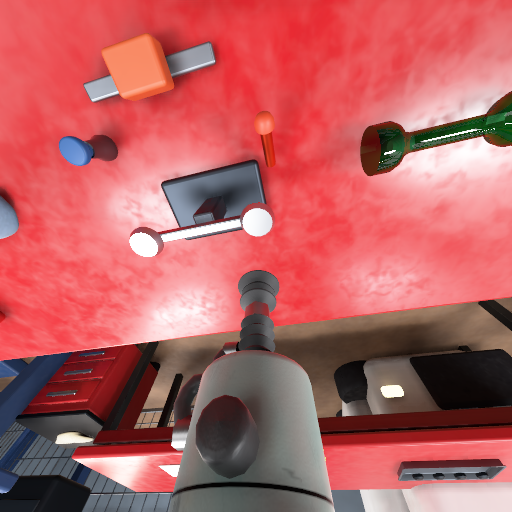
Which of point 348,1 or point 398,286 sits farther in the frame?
point 398,286

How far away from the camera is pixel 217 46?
282 mm

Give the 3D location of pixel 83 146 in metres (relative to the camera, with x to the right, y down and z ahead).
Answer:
(-0.241, -0.153, 0.287)

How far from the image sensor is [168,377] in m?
2.335

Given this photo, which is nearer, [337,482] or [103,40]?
[103,40]

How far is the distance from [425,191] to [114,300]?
0.734 metres

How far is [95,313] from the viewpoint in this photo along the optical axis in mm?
566

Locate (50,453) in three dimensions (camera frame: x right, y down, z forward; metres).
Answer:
(-3.334, 3.205, 3.341)

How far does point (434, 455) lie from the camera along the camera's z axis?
1023mm

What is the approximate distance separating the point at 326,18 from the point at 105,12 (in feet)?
0.941

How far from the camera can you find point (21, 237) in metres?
0.448

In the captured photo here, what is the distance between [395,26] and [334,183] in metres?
0.200

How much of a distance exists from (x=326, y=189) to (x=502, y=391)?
7.472 feet

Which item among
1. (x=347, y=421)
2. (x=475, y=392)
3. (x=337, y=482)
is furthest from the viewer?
(x=475, y=392)

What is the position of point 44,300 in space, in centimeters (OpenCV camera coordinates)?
(-56.1, 11.8, 54.6)

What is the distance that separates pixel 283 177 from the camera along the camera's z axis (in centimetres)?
36.7

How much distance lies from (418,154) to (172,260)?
1.667ft

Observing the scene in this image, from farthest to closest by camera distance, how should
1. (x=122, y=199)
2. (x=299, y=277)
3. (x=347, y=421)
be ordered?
(x=347, y=421)
(x=299, y=277)
(x=122, y=199)

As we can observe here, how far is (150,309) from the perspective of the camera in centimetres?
55.1

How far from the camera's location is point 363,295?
0.502 metres

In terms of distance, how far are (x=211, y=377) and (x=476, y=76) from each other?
48.9cm

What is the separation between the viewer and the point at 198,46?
27.5 centimetres

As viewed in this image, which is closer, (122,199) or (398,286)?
(122,199)
